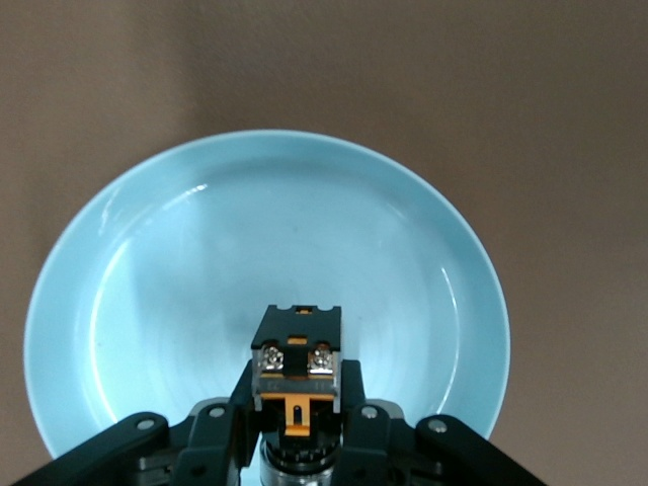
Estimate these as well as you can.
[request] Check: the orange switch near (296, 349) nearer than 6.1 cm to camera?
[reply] Nope
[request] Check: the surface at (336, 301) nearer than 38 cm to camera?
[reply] Yep
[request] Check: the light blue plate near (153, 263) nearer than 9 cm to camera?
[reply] Nope
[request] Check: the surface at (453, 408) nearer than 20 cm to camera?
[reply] Yep
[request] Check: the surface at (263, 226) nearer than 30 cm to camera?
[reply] Yep
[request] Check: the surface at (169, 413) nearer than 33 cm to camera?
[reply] Yep
